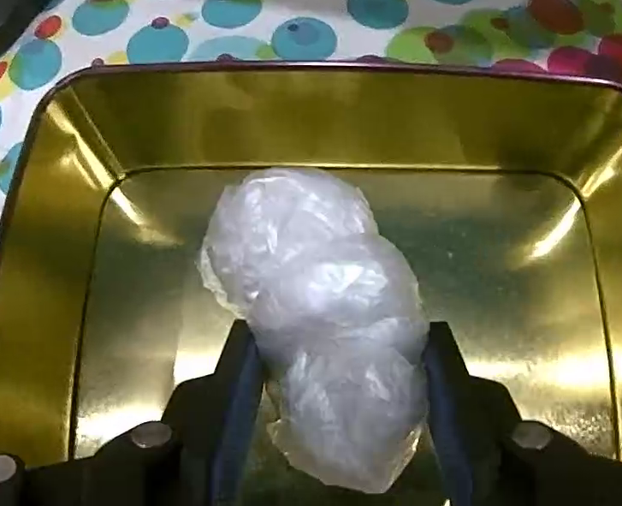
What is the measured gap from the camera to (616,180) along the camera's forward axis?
126 mm

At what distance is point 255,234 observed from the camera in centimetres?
11.8

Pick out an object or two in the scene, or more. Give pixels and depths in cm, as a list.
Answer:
- gold tin (47,203): 11.7 cm
- crumpled plastic bag (316,288): 11.0 cm

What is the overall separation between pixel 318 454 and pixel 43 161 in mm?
91

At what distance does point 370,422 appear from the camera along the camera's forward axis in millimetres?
101

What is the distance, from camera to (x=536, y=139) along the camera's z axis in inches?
5.29

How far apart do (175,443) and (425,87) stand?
0.304 ft

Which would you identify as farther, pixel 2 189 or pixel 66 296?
pixel 2 189

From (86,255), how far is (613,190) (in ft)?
0.49

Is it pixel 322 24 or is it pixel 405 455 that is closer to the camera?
pixel 405 455

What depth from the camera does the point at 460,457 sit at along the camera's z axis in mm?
82

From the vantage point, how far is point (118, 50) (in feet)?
0.60

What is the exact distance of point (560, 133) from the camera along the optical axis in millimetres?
130

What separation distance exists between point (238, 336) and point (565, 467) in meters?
0.07

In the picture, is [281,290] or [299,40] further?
[299,40]

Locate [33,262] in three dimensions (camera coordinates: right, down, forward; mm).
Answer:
(-66, 4, 112)

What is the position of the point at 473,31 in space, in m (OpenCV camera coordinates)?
(0.063, -0.086, 0.184)

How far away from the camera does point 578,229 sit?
146 mm
